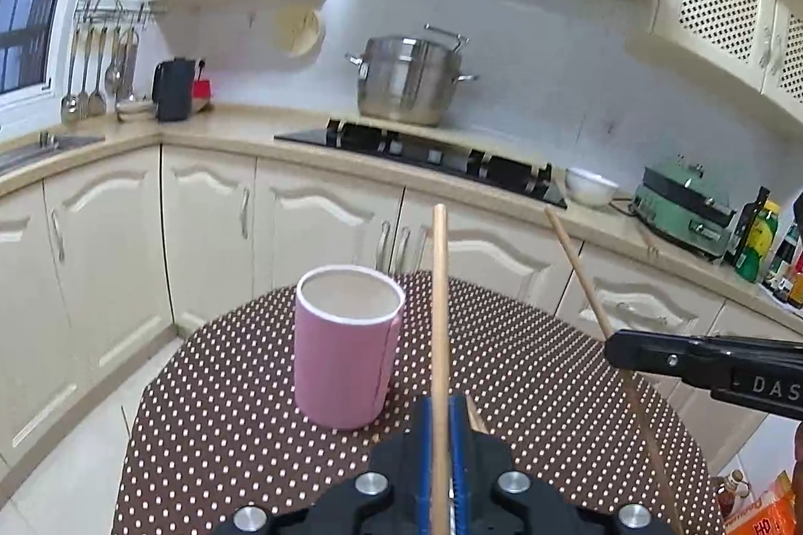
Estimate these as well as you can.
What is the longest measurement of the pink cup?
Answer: roughly 13.4 cm
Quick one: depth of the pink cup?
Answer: roughly 26.2 cm
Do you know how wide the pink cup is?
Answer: roughly 7.7 cm
